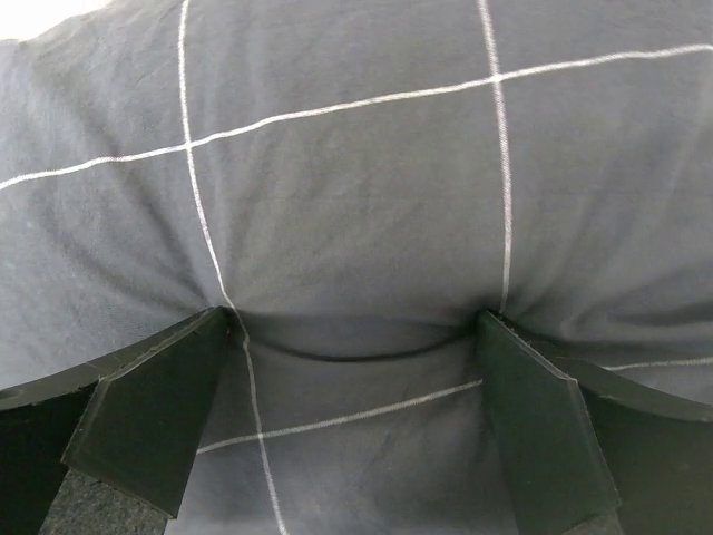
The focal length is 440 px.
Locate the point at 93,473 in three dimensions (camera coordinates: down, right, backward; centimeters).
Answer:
(3.8, -5.0, -7.8)

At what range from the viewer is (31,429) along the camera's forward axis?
0.213ft

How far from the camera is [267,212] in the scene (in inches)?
5.46

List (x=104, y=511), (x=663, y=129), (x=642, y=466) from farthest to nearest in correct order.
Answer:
(x=663, y=129), (x=104, y=511), (x=642, y=466)

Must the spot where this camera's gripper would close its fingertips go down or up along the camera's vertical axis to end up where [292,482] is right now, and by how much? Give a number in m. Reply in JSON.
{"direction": "down", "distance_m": 0.054}

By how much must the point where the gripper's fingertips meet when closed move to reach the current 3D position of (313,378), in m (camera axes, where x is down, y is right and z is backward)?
(0.018, -0.012, 0.006)

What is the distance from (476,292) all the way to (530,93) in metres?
0.061

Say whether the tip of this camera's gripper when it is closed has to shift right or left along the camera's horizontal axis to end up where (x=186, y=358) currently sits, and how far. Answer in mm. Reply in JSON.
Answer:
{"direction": "left", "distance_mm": 43}

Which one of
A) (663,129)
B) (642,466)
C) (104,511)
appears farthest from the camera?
(663,129)

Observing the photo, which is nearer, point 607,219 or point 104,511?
point 104,511

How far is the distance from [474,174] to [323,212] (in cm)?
4.7

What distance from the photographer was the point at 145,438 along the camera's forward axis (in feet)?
0.319

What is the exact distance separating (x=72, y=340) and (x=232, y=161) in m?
0.088

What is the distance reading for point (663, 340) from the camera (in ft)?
0.428

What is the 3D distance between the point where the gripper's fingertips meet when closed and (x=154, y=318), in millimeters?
67

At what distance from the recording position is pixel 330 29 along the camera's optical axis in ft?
0.448

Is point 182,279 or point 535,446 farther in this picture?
point 182,279

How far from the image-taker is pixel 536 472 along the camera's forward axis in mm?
97

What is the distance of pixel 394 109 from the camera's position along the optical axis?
0.442ft

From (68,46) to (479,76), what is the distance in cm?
14.1

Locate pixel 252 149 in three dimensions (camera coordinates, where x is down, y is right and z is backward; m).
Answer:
(-0.036, -0.036, -0.139)

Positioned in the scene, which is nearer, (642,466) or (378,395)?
(642,466)

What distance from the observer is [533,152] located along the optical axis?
0.129 m

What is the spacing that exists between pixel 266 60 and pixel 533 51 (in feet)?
0.270

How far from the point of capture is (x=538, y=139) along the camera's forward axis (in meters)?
0.128

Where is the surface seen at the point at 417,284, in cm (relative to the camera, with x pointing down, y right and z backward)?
(0.6, 1.5, -13.4)

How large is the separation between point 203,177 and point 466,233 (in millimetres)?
86
